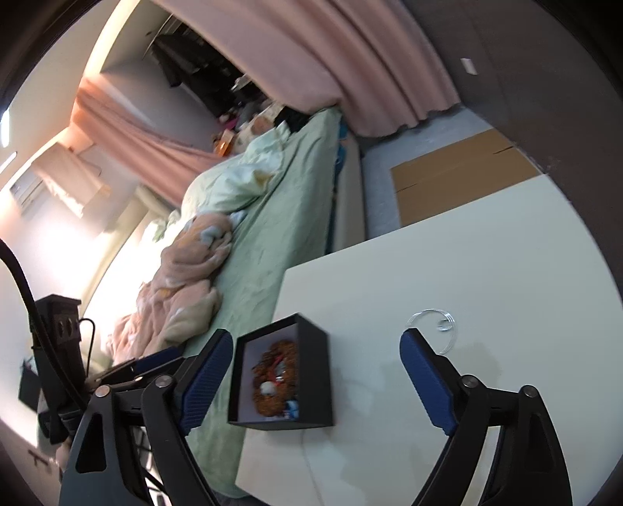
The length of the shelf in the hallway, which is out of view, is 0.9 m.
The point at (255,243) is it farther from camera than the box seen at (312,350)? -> Yes.
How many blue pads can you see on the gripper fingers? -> There are two blue pads on the gripper fingers.
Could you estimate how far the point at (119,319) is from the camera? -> 1.124 m.
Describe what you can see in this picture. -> A gripper with blue-padded fingers is over a white table holding a clear or silvery ring-shaped item and an open dark box with brown beads inside, with a green-covered bed, pink curtains and a flat piece of cardboard on the floor beyond.
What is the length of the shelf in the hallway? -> The shelf in the hallway is 0.9 m long.
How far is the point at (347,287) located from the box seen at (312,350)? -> 0.103 m.
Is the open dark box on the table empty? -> No, the open dark box has a beaded item inside it.
